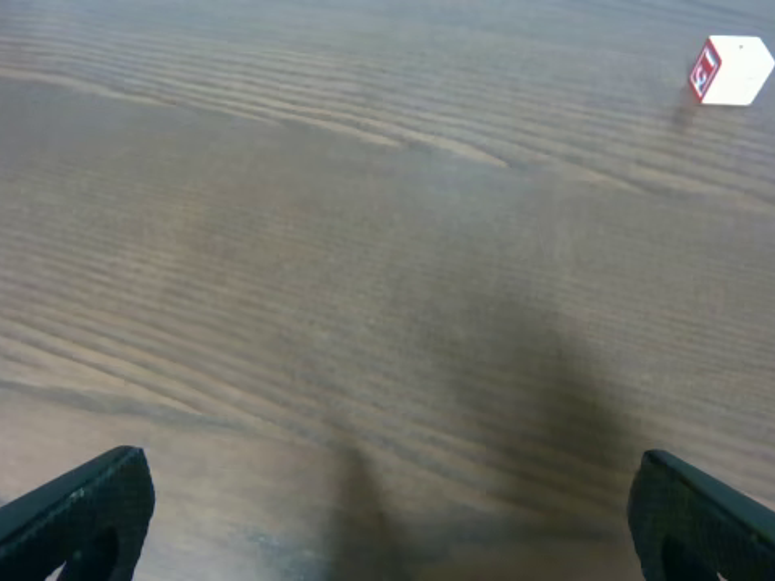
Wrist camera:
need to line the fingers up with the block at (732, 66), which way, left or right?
Right.
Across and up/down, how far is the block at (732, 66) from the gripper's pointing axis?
20.3 cm right, 5.6 cm up.
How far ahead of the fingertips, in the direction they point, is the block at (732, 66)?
26.2 cm.
